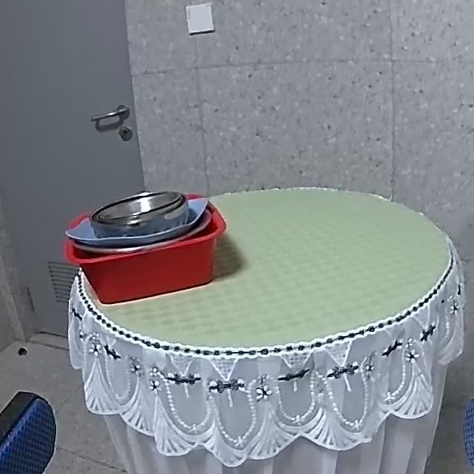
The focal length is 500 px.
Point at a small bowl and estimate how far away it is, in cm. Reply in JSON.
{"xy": [147, 212], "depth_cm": 66.9}
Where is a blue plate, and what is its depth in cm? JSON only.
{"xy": [81, 234], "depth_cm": 65.9}
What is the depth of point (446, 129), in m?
1.321
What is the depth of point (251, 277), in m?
0.689
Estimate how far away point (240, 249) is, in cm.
78.4
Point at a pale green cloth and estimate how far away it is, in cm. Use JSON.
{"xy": [308, 263], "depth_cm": 71.7}
